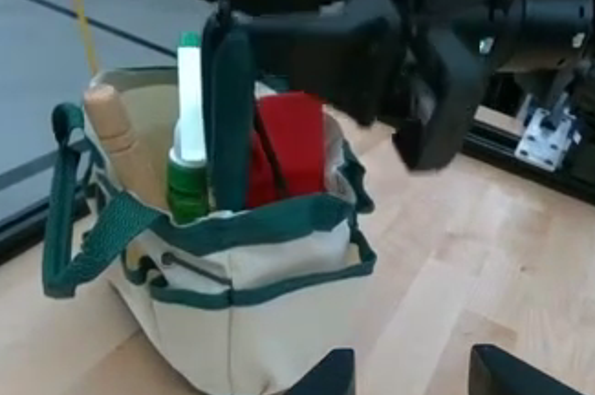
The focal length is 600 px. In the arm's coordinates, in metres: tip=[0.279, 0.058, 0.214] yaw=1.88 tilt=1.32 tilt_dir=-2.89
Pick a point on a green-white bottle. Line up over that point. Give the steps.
Green-white bottle: at (189, 130)
Going straight down, the gripper lands: below the picture
Error right in the picture ≈ -0.082 m
Error up in the picture ≈ 0.198 m
Picture right, in the arm's axes = (cos(yaw), sin(yaw)) = (cos(1.88), sin(1.88)) = (-0.304, 0.953)
Picture up, in the arm's axes = (-sin(yaw), cos(yaw)) = (-0.953, -0.304)
Move = error right × picture right + error up × picture up = -0.082 × (-0.304, 0.953) + 0.198 × (-0.953, -0.304) = (-0.164, -0.138) m
New position = tip + move = (0.279, 0.058) + (-0.164, -0.138) = (0.115, -0.080) m
Distance to move = √((-0.164)² + (-0.138)²) = 0.214 m
Already lined up (within 0.02 m)? 0.214 ≥ 0.02, so no
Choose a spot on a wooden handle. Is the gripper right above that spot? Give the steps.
Wooden handle: at (107, 112)
Going straight down, the gripper lands: below the picture
Error right in the picture ≈ -0.118 m
Error up in the picture ≈ 0.187 m
Picture right, in the arm's axes = (cos(yaw), sin(yaw)) = (cos(1.88), sin(1.88)) = (-0.304, 0.953)
Picture up, in the arm's axes = (-sin(yaw), cos(yaw)) = (-0.953, -0.304)
Move = error right × picture right + error up × picture up = -0.118 × (-0.304, 0.953) + 0.187 × (-0.953, -0.304) = (-0.142, -0.169) m
New position = tip + move = (0.279, 0.058) + (-0.142, -0.169) = (0.137, -0.111) m
Distance to move = √((-0.142)² + (-0.169)²) = 0.221 m
Lined up (within 0.02 m)? 0.221 ≥ 0.02, so no
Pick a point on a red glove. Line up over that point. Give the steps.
Red glove: at (290, 138)
Going straight down, the gripper lands: below the picture
Error right in the picture ≈ -0.033 m
Error up in the picture ≈ 0.232 m
Picture right, in the arm's axes = (cos(yaw), sin(yaw)) = (cos(1.88), sin(1.88)) = (-0.304, 0.953)
Picture up, in the arm's axes = (-sin(yaw), cos(yaw)) = (-0.953, -0.304)
Move = error right × picture right + error up × picture up = -0.033 × (-0.304, 0.953) + 0.232 × (-0.953, -0.304) = (-0.211, -0.102) m
New position = tip + move = (0.279, 0.058) + (-0.211, -0.102) = (0.068, -0.044) m
Distance to move = √((-0.211)² + (-0.102)²) = 0.234 m
Already lined up (within 0.02 m)? 0.234 ≥ 0.02, so no
